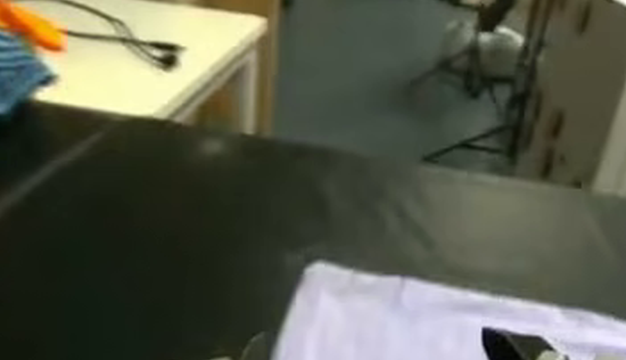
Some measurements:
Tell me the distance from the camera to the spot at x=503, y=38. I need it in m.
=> 3.536
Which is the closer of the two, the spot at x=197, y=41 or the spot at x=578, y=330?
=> spot at x=578, y=330
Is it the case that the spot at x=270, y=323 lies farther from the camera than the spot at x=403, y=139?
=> Nope
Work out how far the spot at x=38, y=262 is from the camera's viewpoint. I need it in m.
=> 0.436
